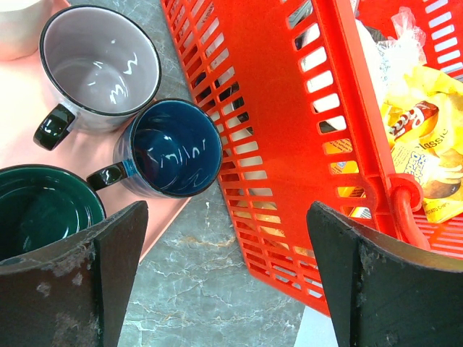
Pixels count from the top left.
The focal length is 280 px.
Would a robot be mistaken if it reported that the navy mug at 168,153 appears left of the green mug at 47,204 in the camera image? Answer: yes
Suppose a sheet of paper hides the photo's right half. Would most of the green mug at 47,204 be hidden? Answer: no
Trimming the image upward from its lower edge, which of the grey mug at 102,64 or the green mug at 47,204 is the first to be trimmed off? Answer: the green mug
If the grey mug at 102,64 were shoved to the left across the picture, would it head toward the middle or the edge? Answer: the edge
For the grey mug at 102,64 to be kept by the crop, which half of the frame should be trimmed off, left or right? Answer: right
